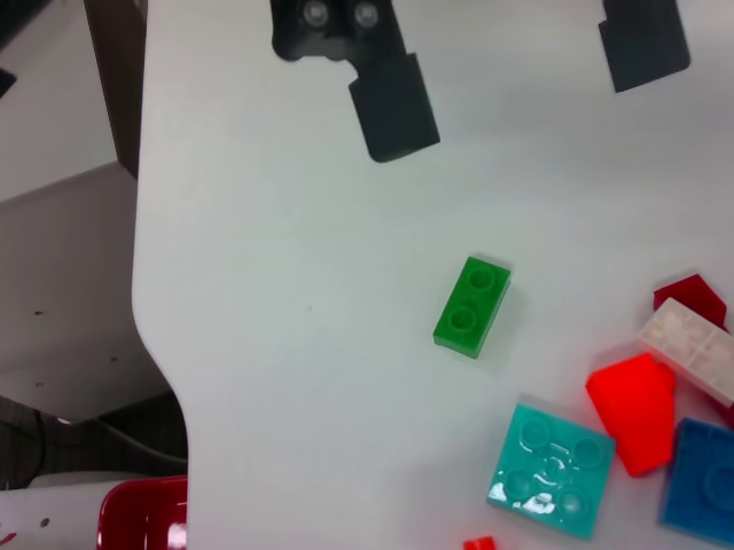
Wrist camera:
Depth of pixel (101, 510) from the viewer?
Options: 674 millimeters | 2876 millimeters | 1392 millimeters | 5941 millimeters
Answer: 674 millimeters
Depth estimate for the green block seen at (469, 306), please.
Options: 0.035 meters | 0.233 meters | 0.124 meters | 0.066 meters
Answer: 0.233 meters
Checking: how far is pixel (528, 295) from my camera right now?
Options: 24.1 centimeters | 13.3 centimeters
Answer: 24.1 centimeters
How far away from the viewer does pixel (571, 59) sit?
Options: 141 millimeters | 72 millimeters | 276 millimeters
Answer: 276 millimeters
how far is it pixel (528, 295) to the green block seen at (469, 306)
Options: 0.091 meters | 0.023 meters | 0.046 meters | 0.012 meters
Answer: 0.023 meters
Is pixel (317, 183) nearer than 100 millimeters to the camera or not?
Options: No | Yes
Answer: No
